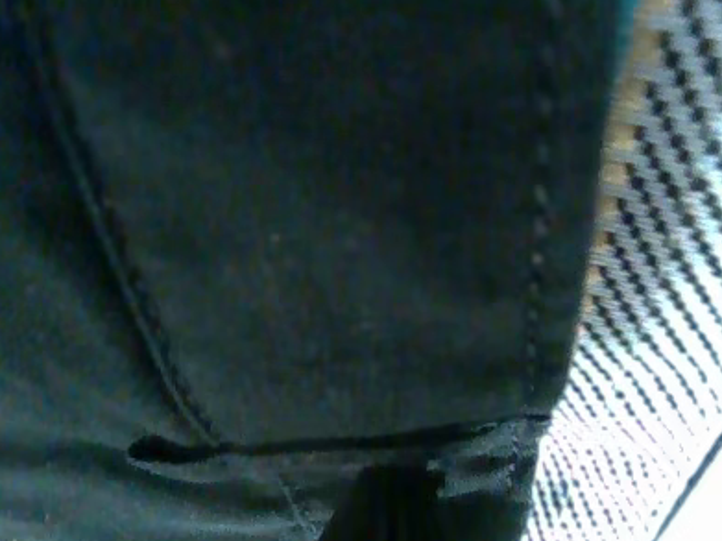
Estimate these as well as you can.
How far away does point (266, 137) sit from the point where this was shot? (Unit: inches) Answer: 2.7
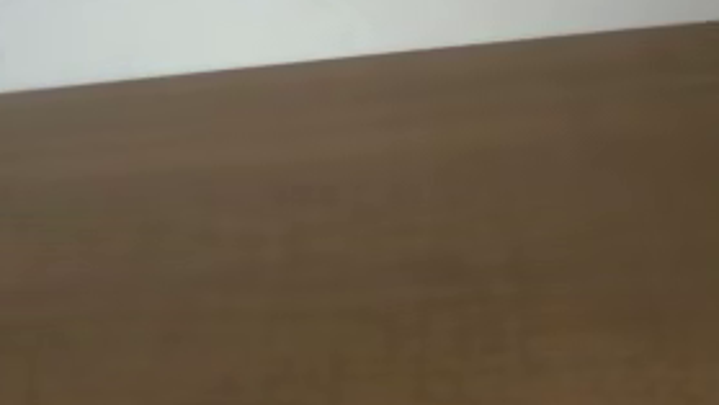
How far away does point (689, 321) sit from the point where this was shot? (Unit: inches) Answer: 13.8
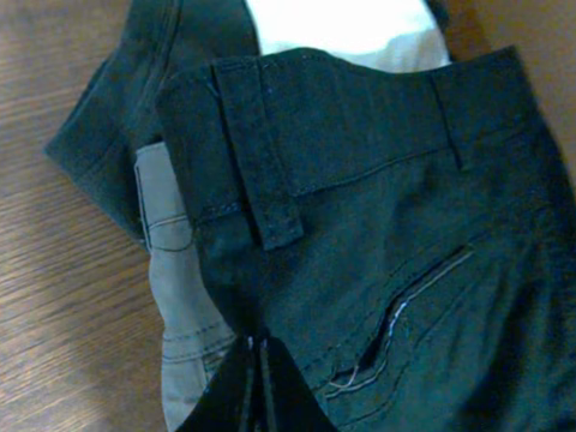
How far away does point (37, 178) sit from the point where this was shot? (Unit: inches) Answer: 6.8
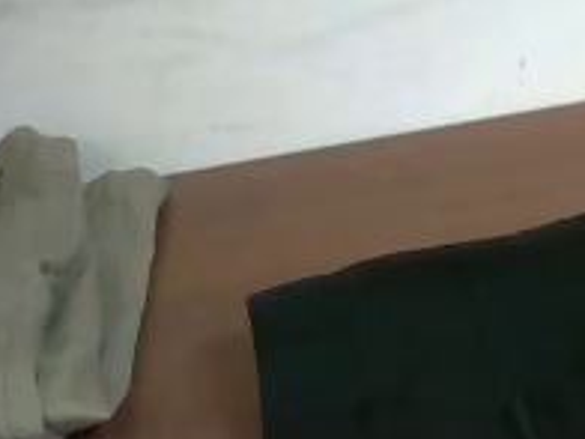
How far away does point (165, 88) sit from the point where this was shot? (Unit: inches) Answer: 24.3
